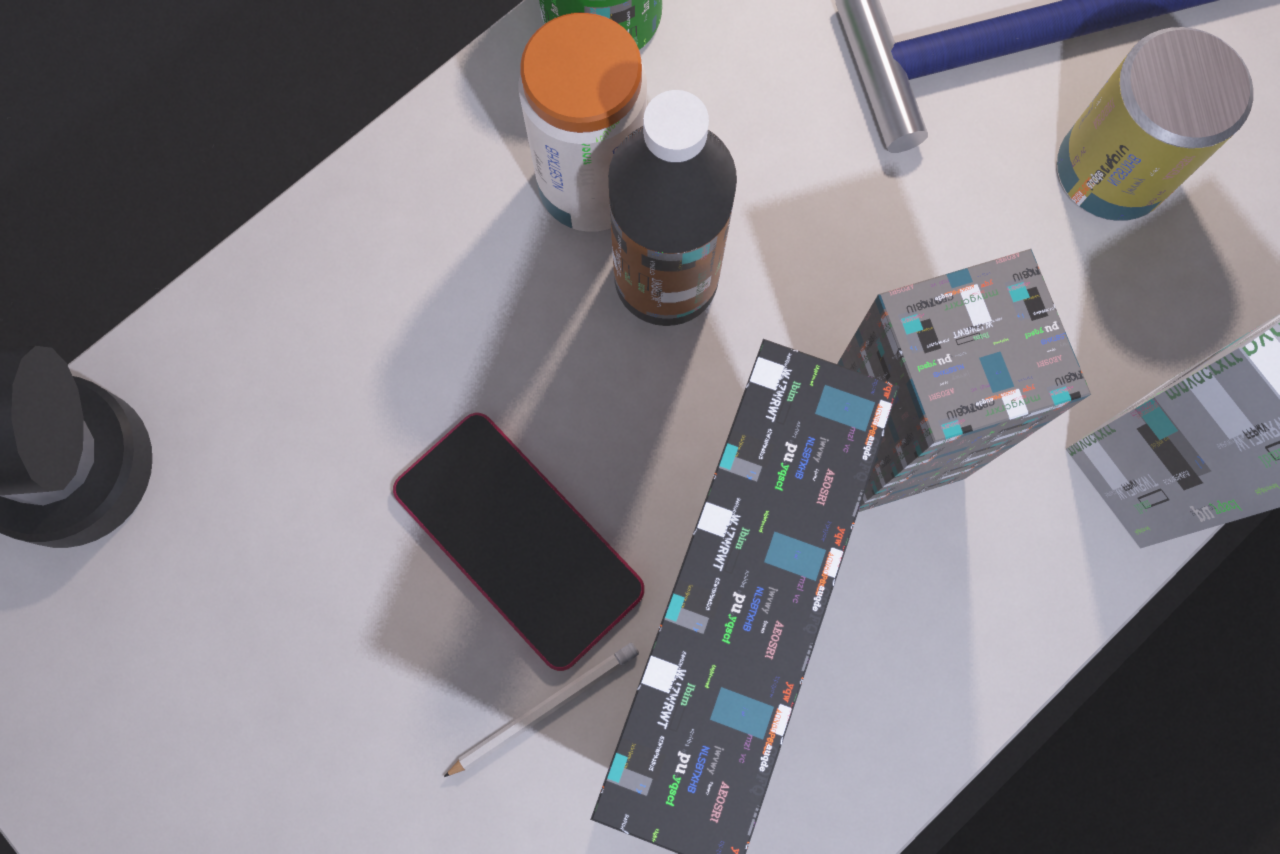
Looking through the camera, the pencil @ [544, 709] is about 0.67 m away.
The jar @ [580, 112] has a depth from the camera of 0.60 m.
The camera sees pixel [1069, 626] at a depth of 0.69 m.
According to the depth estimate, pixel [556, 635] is 0.68 m from the camera.
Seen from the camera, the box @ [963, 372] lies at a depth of 0.51 m.
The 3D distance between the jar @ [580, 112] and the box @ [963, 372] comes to 0.24 m.
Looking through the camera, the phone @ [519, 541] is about 0.69 m away.
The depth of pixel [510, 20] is 0.78 m.
